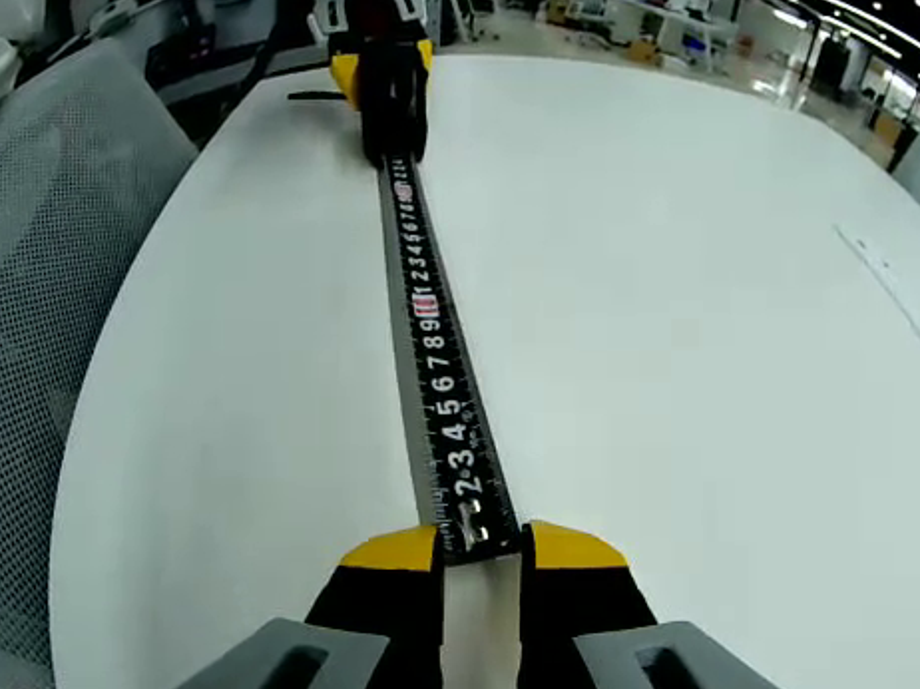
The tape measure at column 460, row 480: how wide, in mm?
around 29 mm
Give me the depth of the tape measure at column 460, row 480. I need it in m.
around 0.127 m
